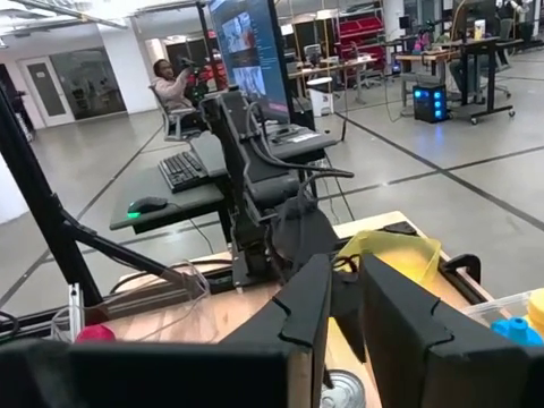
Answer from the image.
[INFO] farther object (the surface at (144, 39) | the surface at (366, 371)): The surface at (144, 39)
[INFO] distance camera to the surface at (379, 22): 5.8 m
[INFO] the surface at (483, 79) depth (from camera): 5.1 m
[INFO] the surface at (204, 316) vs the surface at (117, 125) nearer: The surface at (204, 316)
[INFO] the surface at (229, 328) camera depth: 0.7 m
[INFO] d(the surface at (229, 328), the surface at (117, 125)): 6.1 m
